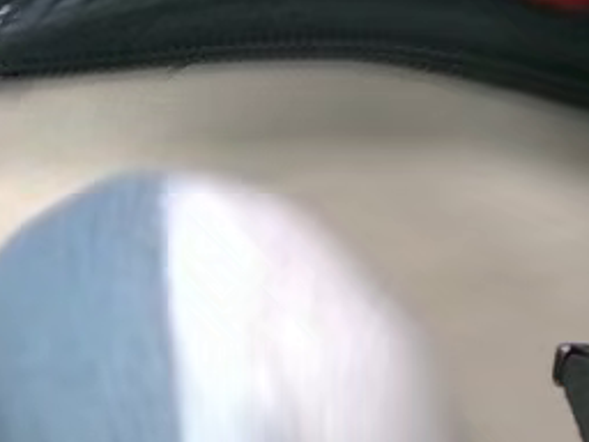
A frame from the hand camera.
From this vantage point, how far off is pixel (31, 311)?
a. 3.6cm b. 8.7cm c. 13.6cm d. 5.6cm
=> b. 8.7cm
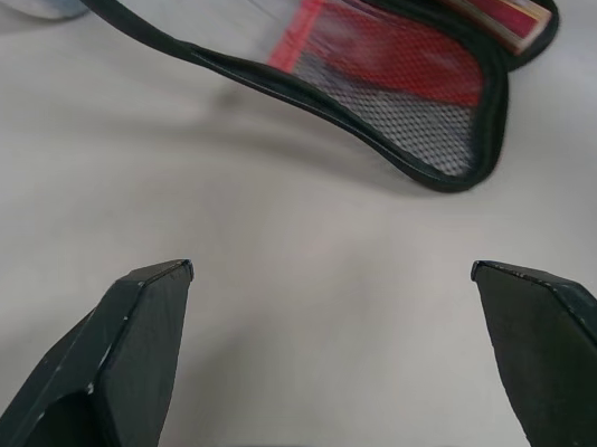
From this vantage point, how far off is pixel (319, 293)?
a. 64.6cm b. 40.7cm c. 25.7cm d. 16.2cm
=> d. 16.2cm
